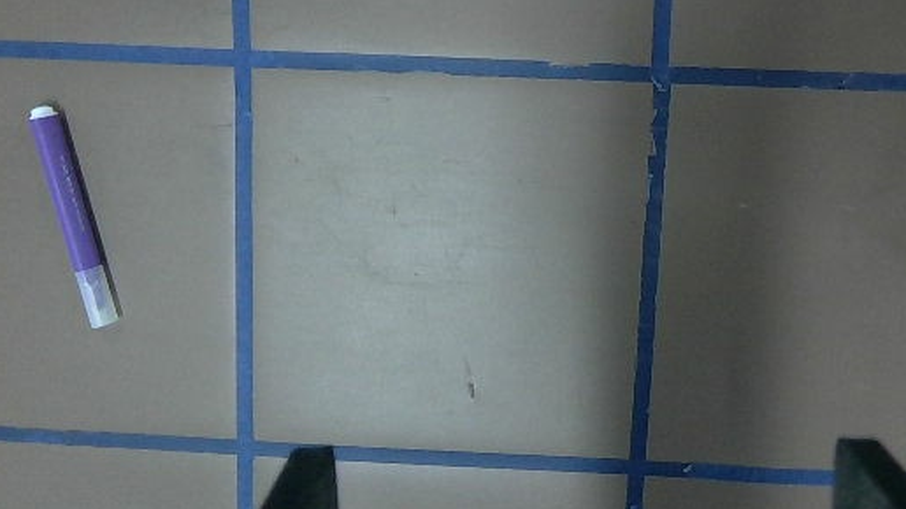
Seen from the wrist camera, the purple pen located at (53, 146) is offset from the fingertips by 28.4 cm to the left.
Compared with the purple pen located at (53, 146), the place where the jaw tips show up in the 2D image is lower.
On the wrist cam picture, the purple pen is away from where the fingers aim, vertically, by 3.4 cm up.
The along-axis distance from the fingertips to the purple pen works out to 31.5 cm.
